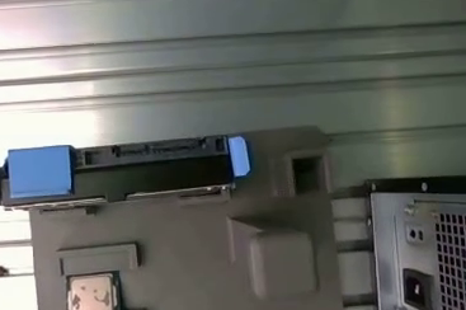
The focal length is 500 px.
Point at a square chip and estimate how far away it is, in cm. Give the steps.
Pixel: (92, 300)
Edges: (68, 301), (120, 297)
Apparent size = sqrt((120 - 68)**2 + (301 - 297)**2) = 52 px
Physical size ~ 3.6 cm
Depth = focal length * physical size / apparent size = 500 * 3.6 / 52 = 34.6 cm
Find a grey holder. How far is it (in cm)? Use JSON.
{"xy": [187, 244], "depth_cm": 36.0}
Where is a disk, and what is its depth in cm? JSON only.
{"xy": [139, 158], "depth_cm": 21.5}
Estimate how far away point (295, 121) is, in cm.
37.3
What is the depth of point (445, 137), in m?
0.375
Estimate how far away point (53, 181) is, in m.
0.209
